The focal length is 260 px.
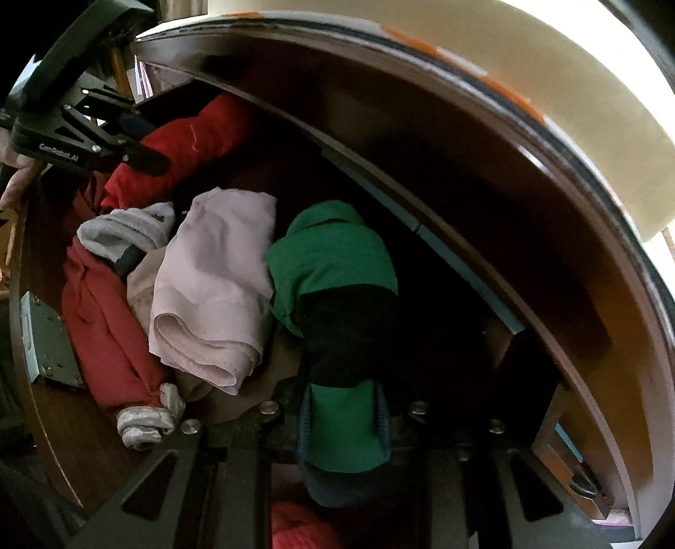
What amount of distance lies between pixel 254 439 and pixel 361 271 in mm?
71

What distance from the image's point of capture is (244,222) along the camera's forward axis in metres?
0.14

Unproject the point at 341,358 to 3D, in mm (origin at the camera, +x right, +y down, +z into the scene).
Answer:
(0, 24, 92)

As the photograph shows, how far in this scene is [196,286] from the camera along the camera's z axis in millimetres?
107

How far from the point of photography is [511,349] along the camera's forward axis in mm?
192

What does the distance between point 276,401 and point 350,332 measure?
0.04 metres

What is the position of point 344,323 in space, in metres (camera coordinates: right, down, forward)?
(0.001, 0.012, 0.094)

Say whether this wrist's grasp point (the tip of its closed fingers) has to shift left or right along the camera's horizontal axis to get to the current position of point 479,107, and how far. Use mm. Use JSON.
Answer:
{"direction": "right", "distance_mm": 44}

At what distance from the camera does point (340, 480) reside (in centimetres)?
8.4

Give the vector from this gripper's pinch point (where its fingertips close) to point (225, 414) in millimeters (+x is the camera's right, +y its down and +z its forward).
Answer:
(-70, 36, 1)

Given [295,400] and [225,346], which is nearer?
[295,400]

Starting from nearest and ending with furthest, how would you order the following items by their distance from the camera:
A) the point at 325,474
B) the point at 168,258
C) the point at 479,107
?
the point at 479,107
the point at 325,474
the point at 168,258

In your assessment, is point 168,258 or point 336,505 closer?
point 336,505

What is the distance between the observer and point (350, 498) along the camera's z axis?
85mm

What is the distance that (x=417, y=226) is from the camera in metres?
0.23

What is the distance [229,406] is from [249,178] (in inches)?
8.10

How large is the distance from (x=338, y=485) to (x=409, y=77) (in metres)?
0.16

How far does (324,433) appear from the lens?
0.09 metres

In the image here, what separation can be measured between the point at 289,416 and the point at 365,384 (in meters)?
0.03

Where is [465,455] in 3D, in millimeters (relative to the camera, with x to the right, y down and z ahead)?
(40, 53, 64)

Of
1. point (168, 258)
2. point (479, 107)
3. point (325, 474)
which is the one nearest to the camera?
point (479, 107)

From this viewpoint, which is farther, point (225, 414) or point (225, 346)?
point (225, 414)

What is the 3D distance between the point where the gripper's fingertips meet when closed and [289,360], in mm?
37

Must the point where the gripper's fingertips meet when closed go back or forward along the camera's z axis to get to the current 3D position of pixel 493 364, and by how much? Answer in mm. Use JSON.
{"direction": "forward", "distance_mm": 58}

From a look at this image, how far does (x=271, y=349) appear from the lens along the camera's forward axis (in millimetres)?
148

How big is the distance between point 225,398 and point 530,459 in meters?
0.15

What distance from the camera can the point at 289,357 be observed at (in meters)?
0.15
